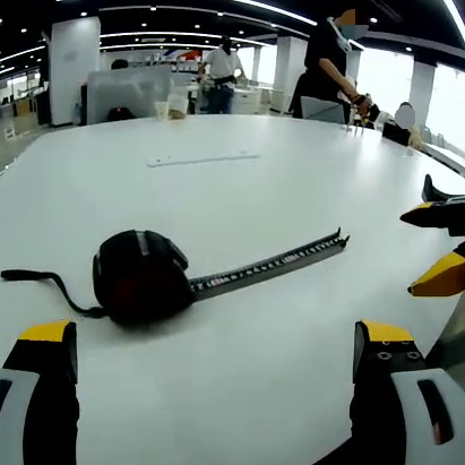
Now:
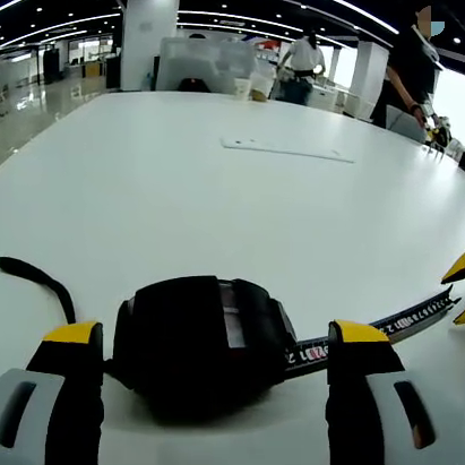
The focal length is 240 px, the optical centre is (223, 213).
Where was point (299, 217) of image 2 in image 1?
[207, 205]
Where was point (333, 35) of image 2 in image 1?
[252, 36]
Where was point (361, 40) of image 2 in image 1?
[280, 36]
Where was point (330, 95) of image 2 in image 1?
[253, 95]
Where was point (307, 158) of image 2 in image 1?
[217, 161]
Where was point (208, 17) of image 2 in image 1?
[130, 37]
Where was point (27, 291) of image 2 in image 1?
[28, 289]
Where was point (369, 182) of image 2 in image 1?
[272, 169]
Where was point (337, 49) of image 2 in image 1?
[258, 48]
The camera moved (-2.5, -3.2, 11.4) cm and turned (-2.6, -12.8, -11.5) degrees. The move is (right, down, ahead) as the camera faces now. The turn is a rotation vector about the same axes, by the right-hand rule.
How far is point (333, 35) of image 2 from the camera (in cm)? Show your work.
Match in image 1: (252, 36)
Lens distortion: too large to triangulate
Depth ≈ 452.9 cm
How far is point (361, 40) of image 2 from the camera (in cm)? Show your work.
Match in image 1: (280, 36)
Lens distortion: too large to triangulate
Depth ≈ 412.3 cm
